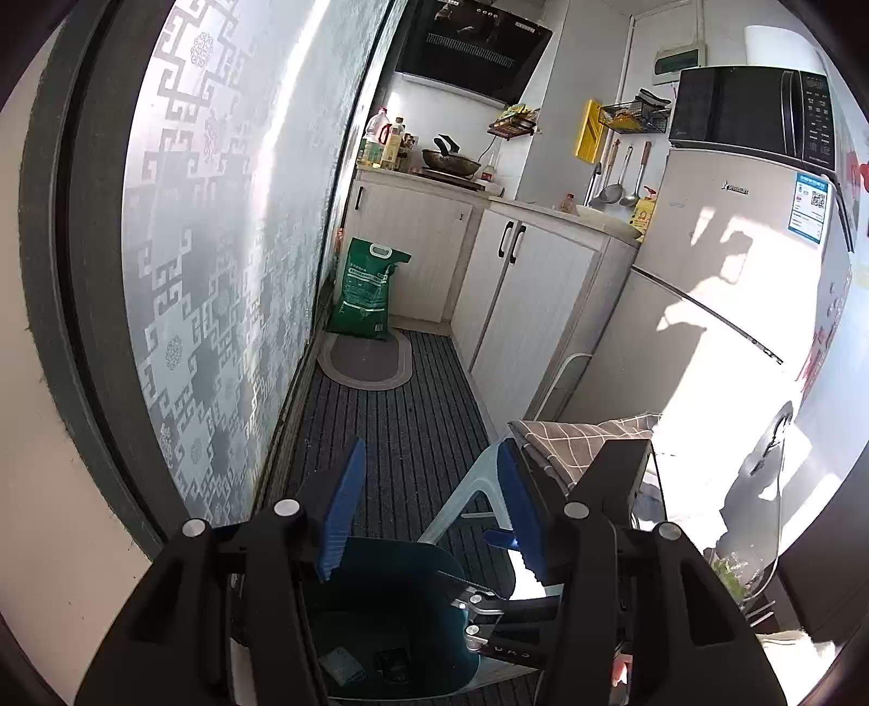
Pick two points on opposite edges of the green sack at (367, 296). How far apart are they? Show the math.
Real size ≈ 41.6 cm
Edge pixels: (357, 336), (381, 245)
Size in pixels = √((381 − 357)² + (336 − 245)²) = 94 px
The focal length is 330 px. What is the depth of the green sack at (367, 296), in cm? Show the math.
Distance from the camera = focal length × real size ÷ size in pixels = 330 × 41.6 ÷ 94 = 146.0 cm
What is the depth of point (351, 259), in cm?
136.3
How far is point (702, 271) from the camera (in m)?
0.42
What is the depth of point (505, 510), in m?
0.36
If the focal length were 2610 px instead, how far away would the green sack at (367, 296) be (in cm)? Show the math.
Distance from the camera = focal length × real size ÷ size in pixels = 2610 × 41.6 ÷ 94 = 1155.1 cm
